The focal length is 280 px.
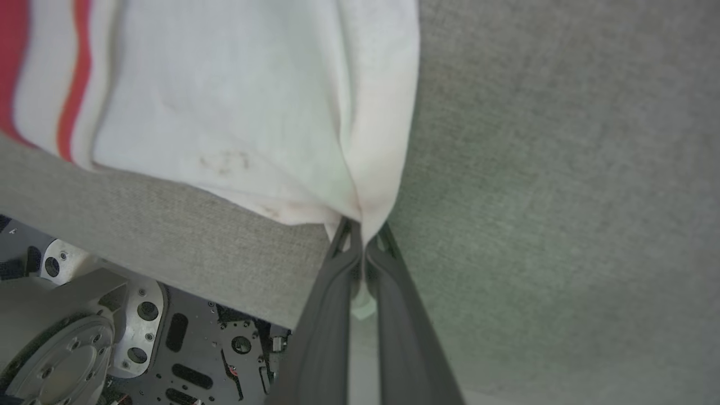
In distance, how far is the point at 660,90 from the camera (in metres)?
0.079

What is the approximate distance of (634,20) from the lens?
7.4 cm

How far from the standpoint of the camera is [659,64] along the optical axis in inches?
3.04
